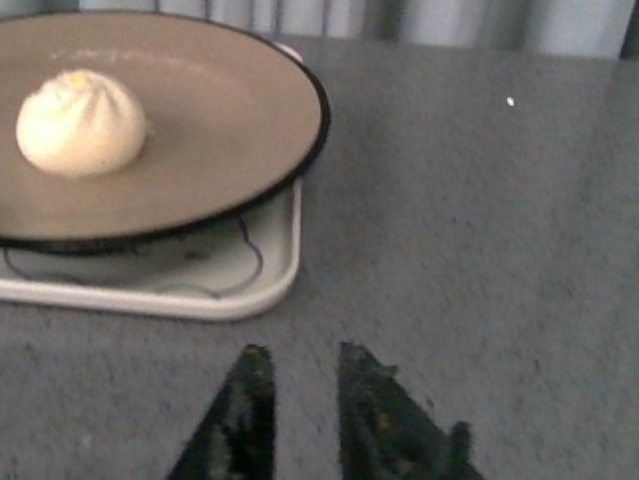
The z-distance from the camera to point (415, 66) is 22.5in.
Point (620, 212) lies at roughly 16.7in from the camera.
The difference in camera distance, point (596, 240) minus point (401, 407), is 12.3in.
The scene depth at point (231, 42) is 17.3in.
Between point (231, 42) and point (620, 212), the distance is 8.8in.
The distance between the camera and point (494, 341) comes out to 13.0in.
Relative to the camera, point (160, 315) sits at a depth of 12.5in.
